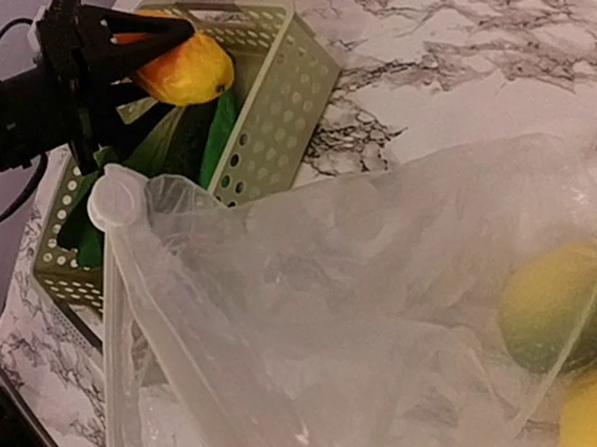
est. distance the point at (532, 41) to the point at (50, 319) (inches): 23
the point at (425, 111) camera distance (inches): 13
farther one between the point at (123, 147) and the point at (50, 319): point at (50, 319)
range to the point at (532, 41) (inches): 12
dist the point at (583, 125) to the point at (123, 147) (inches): 12
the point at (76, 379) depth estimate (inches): 19
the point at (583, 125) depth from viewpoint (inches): 10
